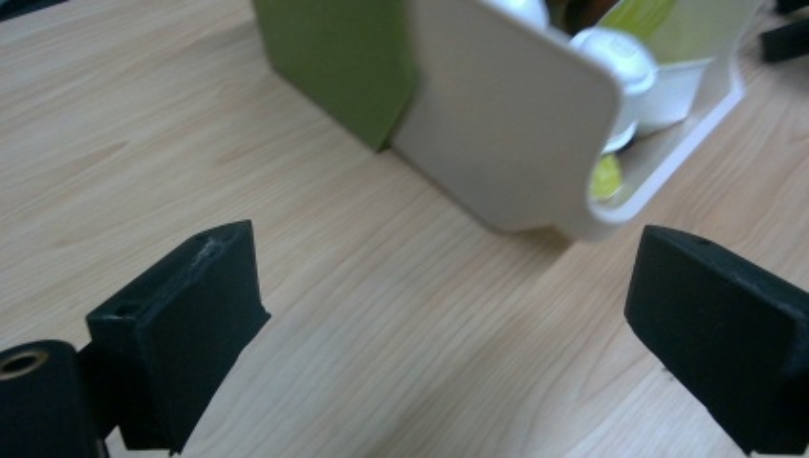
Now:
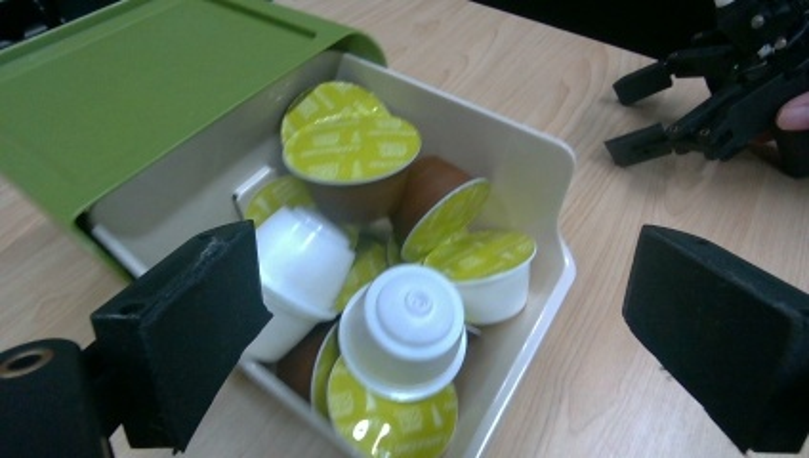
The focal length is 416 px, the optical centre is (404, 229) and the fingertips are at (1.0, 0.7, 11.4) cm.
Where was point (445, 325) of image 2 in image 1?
[643, 71]
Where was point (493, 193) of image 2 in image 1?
[672, 14]
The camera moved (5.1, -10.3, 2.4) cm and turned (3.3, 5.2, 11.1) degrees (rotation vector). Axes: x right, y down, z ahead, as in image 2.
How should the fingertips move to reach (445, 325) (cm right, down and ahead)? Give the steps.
Match in image 1: (643, 71)
Lens distortion: small
With the camera's turn undone = (643, 71) rotated by (-3.3, -5.2, -11.1) degrees = (561, 67)
Disparity in y = 67 - 325 = -258 px
Pixels from centre = 67 - 229 = -162 px
Depth = (focal length * move down - pixels from centre * move ahead) / disparity = (416 * (-10.3) - (-162) * 2.4) / (-258) = (-4284.8 - (-388.8)) / (-258) = -3896 / (-258) = 15.1 cm
Right of the camera = (x - centre x) * depth / focal length = (445 - 404) * 15.1 / 416 = 1.5 cm
Down from the camera = (y - centre y) * depth / focal length = (325 - 229) * 15.1 / 416 = 3.5 cm
From the fingertips = (right, down, depth) - fingertips = (1.5, 3.5, 15.1) - (1.0, 0.7, 11.4) = (0.5, 2.8, 3.7) cm
Would closing now pinch that exact spot? no
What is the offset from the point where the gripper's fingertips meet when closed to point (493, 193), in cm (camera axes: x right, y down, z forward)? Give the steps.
Match in image 1: (672, 14)
Lens distortion: small
With the camera's turn undone = (672, 14) rotated by (-3.3, -5.2, -11.1) degrees = (575, 12)
Disparity in y = 12 - 193 = -181 px
Pixels from centre = 12 - 229 = -217 px
Depth = (focal length * move down - pixels from centre * move ahead) / disparity = (416 * (-10.3) - (-217) * 2.4) / (-181) = (-4284.8 - (-520.8)) / (-181) = -3764 / (-181) = 20.8 cm
Right of the camera = (x - centre x) * depth / focal length = (493 - 404) * 20.8 / 416 = 4.5 cm
Down from the camera = (y - centre y) * depth / focal length = (193 - 229) * 20.8 / 416 = -1.8 cm
From the fingertips = (right, down, depth) - fingertips = (4.5, -1.8, 20.8) - (1.0, 0.7, 11.4) = (3.5, -2.5, 9.4) cm
Would closing now pinch that exact spot? no
